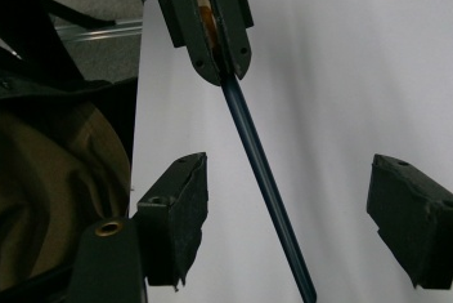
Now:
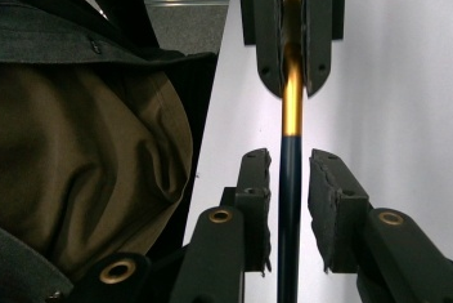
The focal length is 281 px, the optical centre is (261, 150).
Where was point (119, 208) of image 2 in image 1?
[57, 246]
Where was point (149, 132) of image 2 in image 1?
[81, 161]
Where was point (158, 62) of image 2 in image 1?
[82, 92]
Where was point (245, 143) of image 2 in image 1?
[175, 151]
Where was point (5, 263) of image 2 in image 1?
out of view
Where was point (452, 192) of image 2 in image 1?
[361, 158]
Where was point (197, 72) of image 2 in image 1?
[125, 97]
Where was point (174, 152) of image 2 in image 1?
[112, 178]
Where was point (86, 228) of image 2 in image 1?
[20, 276]
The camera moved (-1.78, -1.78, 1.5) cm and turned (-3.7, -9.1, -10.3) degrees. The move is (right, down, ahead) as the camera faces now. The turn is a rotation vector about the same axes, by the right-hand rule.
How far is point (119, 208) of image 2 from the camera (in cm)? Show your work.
Same point in image 1: (57, 246)
Lens distortion: small
Corrected for the turn = (57, 246) rotated by (3.7, 9.1, 10.3) degrees = (110, 188)
Parallax in y = 188 - 208 = -20 px
Pixels from centre = 188 - 150 = 38 px
Depth = (focal length * move down - pixels from centre * move ahead) / parallax = (281 * (-1.78) - 38 * 1.5) / (-20) = (-500.18 - 57) / (-20) = -557.18 / (-20) = 27.9 cm
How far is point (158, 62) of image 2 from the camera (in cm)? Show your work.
Same point in image 1: (82, 92)
Lens distortion: small
Corrected for the turn = (82, 92) rotated by (3.7, 9.1, 10.3) degrees = (150, 53)
Parallax in y = 53 - 62 = -9 px, too small to triangulate
Depth by eye ≈ 34.5 cm
